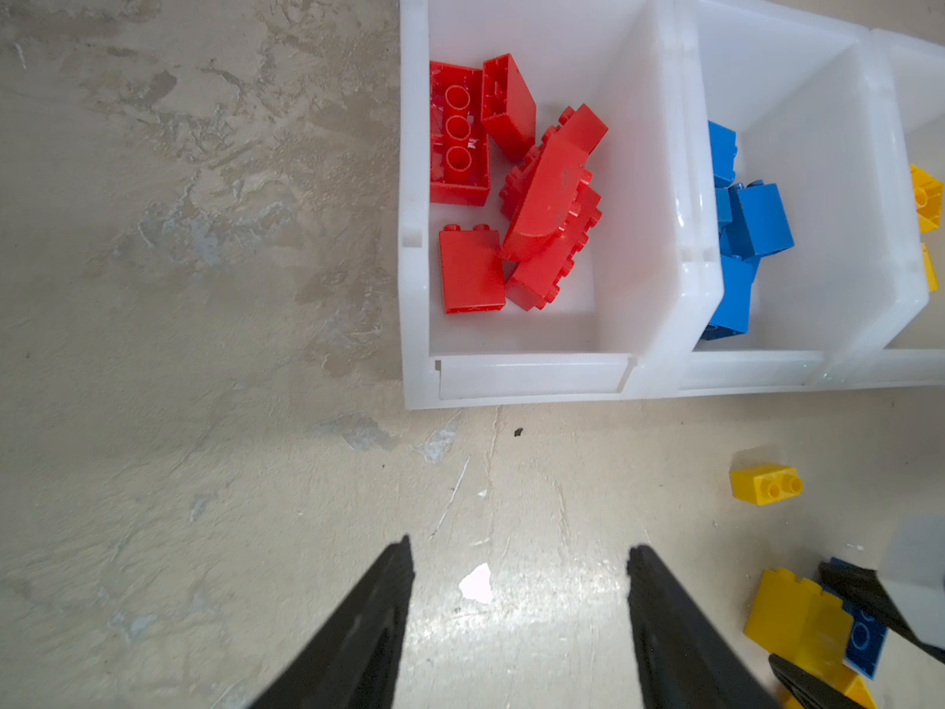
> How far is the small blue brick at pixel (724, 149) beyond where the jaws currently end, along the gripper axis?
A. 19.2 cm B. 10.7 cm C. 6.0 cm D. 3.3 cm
A. 19.2 cm
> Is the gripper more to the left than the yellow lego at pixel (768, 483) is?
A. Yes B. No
A. Yes
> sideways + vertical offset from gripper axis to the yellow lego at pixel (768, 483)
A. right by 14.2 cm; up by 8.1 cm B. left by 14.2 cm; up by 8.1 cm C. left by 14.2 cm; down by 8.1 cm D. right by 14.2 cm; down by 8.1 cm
D. right by 14.2 cm; down by 8.1 cm
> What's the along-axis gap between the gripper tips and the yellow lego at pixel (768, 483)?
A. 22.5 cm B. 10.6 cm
B. 10.6 cm
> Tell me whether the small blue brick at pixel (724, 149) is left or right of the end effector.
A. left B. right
B. right
